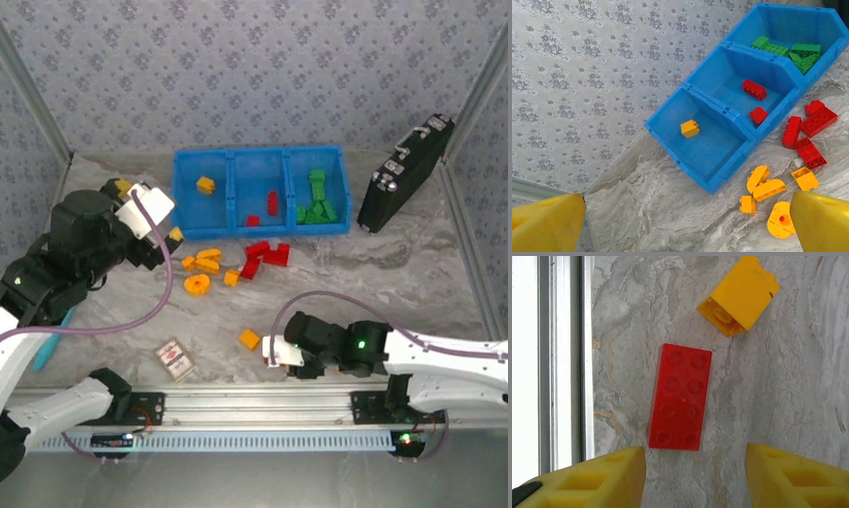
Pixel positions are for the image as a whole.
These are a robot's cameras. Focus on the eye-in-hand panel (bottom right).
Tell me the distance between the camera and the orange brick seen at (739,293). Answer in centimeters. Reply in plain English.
The orange brick seen at (739,293) is at a depth of 14.5 cm.
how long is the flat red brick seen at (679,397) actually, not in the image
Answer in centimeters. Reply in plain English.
At full length, the flat red brick seen at (679,397) measures close to 6.4 cm.
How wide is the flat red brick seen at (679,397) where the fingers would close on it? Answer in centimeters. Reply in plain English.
Side to side, the width of the flat red brick seen at (679,397) is about 3.3 cm.
